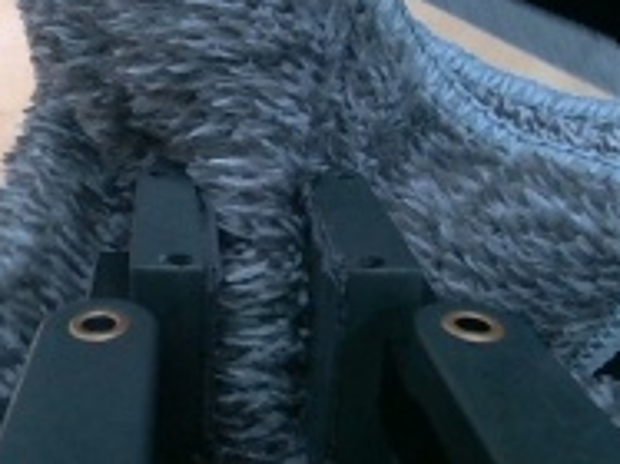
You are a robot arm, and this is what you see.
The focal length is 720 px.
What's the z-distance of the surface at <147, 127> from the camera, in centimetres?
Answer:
Roughly 11 cm.
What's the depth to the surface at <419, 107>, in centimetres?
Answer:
Roughly 14 cm.
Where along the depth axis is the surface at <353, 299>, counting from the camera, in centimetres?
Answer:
Roughly 8 cm.
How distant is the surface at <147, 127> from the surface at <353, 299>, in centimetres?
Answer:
Roughly 5 cm.
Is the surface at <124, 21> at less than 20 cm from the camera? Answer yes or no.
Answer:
Yes.
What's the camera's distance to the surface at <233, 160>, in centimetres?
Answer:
Roughly 10 cm.
